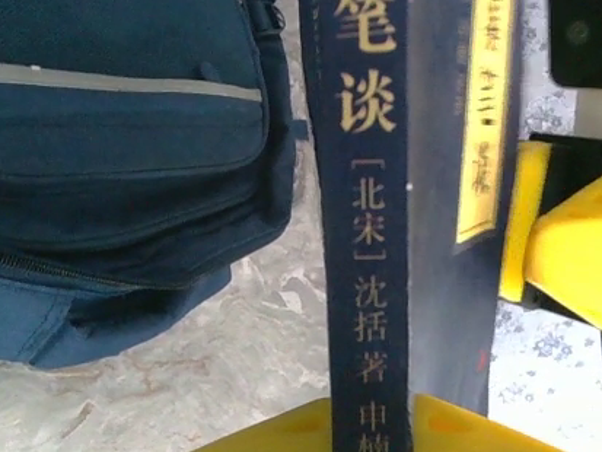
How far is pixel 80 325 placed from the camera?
27.6 centimetres

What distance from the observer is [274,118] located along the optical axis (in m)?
0.443

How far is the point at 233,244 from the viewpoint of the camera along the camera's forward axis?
34.4 cm

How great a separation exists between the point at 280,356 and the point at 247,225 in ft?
0.570

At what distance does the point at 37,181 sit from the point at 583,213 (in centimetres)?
23.4

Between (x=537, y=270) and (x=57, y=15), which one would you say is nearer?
(x=537, y=270)

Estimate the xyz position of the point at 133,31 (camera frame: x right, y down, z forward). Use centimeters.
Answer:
(-10.1, -11.8, 35.5)

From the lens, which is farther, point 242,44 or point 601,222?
point 242,44

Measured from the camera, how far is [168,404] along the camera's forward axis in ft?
1.262

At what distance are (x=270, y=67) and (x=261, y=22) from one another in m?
0.045

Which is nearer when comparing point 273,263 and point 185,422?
point 185,422

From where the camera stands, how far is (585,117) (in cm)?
20.6

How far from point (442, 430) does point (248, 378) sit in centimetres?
39.6

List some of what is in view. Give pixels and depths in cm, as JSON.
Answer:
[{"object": "yellow title strip", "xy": [486, 67], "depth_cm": 13.1}]

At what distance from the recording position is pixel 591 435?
26.83 inches

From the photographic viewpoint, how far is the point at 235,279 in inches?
18.59

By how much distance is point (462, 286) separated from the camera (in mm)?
126

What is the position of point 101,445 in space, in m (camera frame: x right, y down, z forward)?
(-0.112, 0.124, 0.338)
